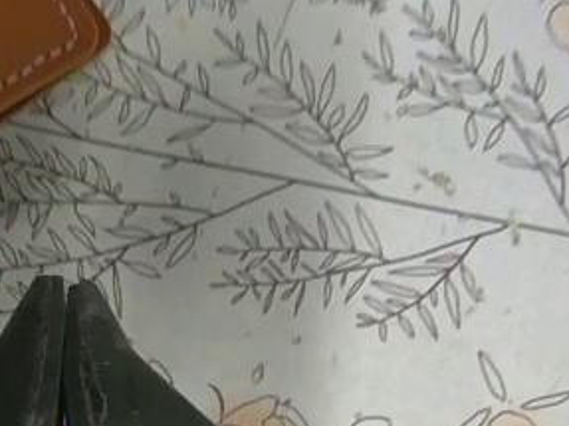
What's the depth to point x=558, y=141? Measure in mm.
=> ~175 mm
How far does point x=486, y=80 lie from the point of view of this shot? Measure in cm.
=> ~17.4 cm
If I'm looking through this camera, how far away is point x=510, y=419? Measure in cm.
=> ~17.1 cm
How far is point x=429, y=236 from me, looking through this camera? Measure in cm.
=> ~17.1 cm
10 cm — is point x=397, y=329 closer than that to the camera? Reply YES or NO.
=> NO
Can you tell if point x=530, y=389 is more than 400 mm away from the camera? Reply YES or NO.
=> NO
